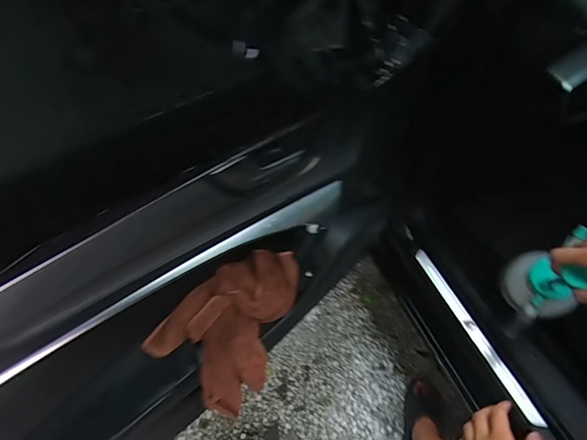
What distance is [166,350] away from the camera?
50.8 centimetres

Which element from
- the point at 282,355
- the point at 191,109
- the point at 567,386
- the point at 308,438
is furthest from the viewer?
the point at 282,355

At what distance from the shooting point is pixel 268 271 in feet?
1.81

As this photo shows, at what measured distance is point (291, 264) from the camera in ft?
1.79

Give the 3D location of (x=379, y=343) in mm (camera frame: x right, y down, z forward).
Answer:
(281, 402, 1212)

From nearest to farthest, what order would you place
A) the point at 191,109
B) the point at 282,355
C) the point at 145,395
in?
the point at 191,109 < the point at 145,395 < the point at 282,355

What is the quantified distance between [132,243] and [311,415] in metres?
0.93

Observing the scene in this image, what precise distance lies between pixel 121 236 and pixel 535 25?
0.65 metres

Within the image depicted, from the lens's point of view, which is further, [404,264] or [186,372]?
[404,264]

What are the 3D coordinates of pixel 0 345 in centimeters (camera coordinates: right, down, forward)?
(-25.6, 11.0, 32.5)

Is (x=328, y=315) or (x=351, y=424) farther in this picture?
(x=328, y=315)

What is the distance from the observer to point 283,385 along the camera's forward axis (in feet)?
3.77

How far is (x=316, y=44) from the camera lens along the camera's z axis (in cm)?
38.4

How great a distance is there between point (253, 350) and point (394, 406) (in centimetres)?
72.7

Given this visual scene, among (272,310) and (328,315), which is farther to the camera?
(328,315)

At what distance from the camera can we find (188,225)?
0.41m

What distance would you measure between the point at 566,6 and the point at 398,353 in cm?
98.8

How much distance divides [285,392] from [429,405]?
417mm

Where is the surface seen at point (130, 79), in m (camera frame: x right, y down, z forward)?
(-0.150, -0.130, 0.343)

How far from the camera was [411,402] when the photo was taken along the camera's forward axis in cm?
103.5

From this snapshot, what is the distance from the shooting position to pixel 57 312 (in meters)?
0.35

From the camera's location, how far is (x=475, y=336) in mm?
843

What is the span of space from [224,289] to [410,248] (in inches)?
25.85
